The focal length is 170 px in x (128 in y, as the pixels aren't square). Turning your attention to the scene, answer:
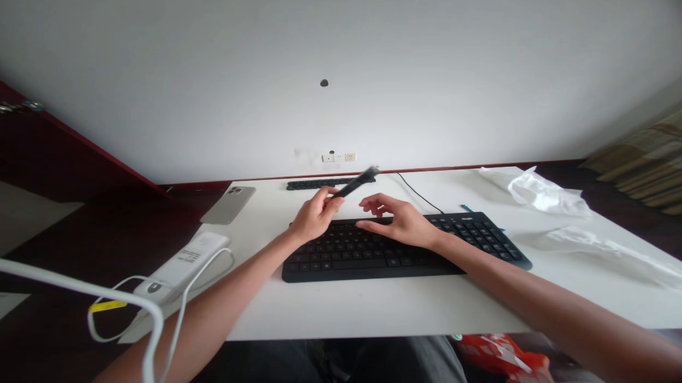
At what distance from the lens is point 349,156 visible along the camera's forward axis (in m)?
1.354

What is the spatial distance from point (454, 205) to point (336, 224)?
294mm

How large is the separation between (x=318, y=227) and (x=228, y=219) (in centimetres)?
26.7

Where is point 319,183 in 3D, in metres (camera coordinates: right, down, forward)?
(-0.064, -0.031, 0.503)

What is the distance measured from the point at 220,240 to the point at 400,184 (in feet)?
1.546

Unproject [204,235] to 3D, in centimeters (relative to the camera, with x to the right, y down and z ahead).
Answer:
(-28.9, 12.2, 33.8)

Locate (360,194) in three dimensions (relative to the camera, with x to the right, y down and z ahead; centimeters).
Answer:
(4.9, 1.2, 45.0)

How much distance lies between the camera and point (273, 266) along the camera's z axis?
0.269 m

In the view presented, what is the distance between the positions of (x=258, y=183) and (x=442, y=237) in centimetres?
49.8

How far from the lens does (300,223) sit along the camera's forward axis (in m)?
0.285

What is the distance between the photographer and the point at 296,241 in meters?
0.281

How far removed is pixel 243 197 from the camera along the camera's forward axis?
1.518 ft

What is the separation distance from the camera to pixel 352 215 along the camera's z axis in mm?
356

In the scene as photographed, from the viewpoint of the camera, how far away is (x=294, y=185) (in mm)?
499

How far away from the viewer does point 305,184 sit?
50.0 cm

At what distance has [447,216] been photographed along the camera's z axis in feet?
1.238

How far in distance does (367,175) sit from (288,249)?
0.680 feet

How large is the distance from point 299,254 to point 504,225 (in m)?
0.429
